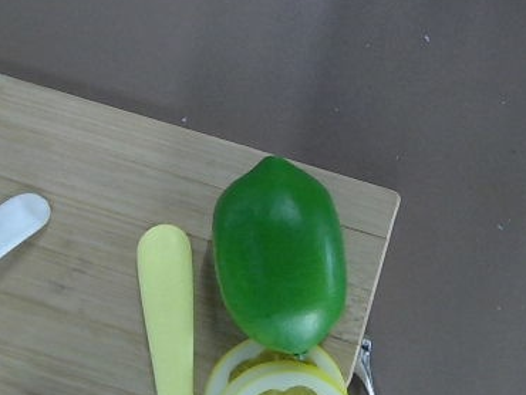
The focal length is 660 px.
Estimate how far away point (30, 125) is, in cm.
28.1
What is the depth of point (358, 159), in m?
0.298
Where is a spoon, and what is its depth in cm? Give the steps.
Location: (164, 249)
Endpoints: (149, 348), (191, 345)
Apparent size = sqrt((191 - 149)^2 + (348 - 345)^2) = 42 px
Actual size ≈ 1.7 cm
Depth = focal length * actual size / apparent size = 660 * 1.7 / 42 = 26.7 cm
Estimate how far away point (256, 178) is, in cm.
24.3
